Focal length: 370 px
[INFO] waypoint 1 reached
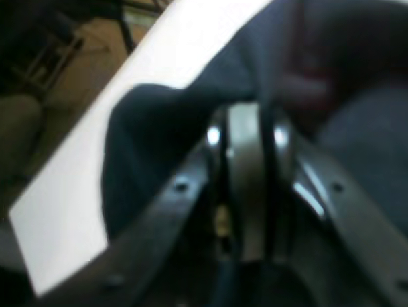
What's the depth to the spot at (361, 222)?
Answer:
6.6 centimetres
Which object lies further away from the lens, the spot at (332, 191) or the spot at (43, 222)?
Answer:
The spot at (43, 222)
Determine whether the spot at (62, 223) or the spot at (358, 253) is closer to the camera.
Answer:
The spot at (358, 253)
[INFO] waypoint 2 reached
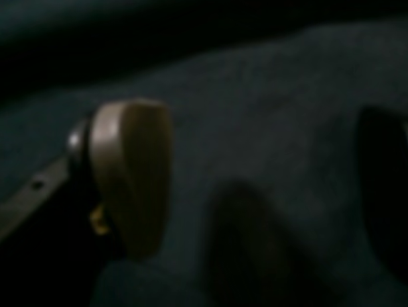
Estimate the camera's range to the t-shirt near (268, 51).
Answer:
14.2 centimetres
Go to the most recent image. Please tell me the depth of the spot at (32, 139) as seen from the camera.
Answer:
15.7 centimetres
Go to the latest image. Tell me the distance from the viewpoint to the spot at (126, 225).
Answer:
8.6 centimetres
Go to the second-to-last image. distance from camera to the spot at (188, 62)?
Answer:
44.4 centimetres
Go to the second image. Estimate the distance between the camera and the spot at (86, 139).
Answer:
8.2 centimetres
